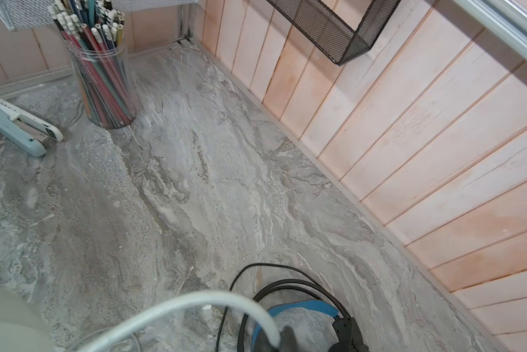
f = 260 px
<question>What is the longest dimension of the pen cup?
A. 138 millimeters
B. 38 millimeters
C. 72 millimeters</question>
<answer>A.</answer>
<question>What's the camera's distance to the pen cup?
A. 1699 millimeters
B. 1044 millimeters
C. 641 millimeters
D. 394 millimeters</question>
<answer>D.</answer>
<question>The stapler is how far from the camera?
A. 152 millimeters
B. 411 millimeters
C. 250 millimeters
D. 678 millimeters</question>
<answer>B.</answer>
